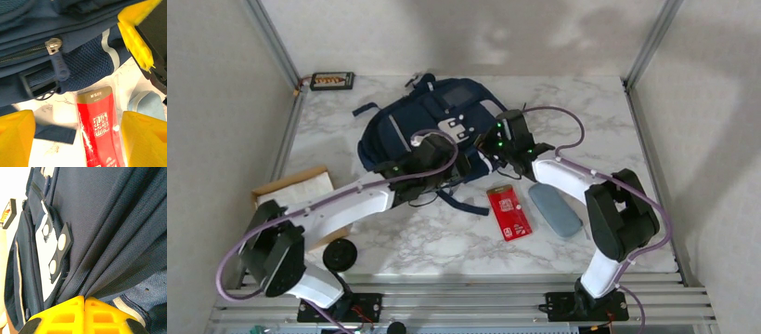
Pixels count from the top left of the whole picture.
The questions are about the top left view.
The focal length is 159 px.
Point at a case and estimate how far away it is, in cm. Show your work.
Location: (146, 104)
Edges: (130, 97), (163, 107)
Size in the image = √((163 − 130)² + (107 − 97)²) = 34 px
Physical size ≈ 6.6 cm
Distance from the camera = focal length × physical size ÷ size in the image = 159 × 6.6 ÷ 34 = 30.9 cm
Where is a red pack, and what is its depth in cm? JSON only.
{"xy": [97, 130], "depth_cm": 26.9}
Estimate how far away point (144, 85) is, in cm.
35.6
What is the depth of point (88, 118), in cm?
26.2
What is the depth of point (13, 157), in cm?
6.3
